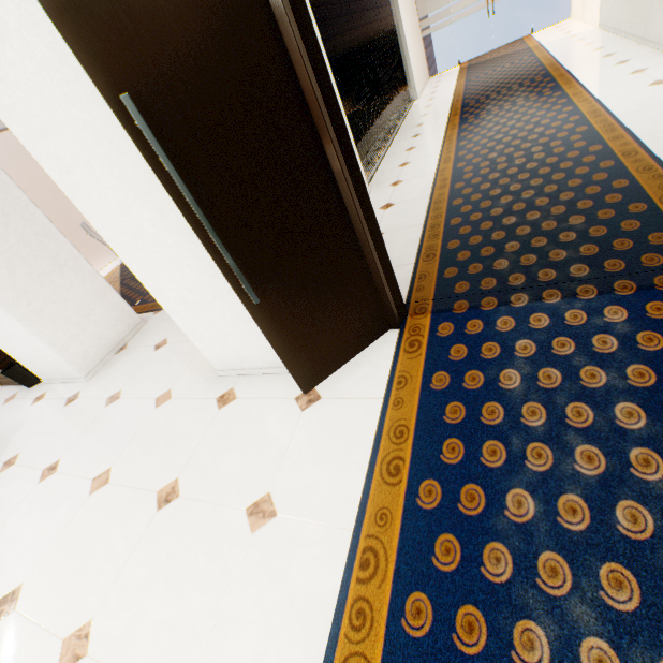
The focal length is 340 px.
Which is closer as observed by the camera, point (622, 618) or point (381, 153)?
point (622, 618)

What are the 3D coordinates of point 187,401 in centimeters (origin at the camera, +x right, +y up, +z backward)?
(-120, -58, -285)

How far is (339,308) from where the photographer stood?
222cm

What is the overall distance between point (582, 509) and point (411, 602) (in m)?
0.74

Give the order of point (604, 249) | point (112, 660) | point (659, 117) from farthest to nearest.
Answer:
point (659, 117) → point (604, 249) → point (112, 660)

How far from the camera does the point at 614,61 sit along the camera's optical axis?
5.17 metres

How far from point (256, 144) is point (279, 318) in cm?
90

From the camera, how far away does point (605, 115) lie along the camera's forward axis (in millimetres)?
3849

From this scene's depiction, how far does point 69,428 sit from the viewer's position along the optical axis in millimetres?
3271

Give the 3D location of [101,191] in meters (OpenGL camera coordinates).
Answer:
(-1.29, 0.79, -1.94)

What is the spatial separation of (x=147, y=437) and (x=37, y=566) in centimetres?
94

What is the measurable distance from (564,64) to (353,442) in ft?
25.8

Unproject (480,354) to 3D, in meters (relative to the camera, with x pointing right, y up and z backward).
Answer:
(0.88, -0.14, -2.03)

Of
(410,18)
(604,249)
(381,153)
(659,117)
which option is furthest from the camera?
(410,18)

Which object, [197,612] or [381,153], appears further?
[381,153]

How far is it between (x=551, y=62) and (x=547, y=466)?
8.24 metres

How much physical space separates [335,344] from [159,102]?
155cm

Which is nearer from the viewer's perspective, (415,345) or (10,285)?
(415,345)

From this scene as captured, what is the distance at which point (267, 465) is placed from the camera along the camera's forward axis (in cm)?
204

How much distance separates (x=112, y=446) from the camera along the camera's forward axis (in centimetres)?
278

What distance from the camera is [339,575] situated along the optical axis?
1.45 m

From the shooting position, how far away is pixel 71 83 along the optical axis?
156 centimetres

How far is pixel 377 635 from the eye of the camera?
1.25 m
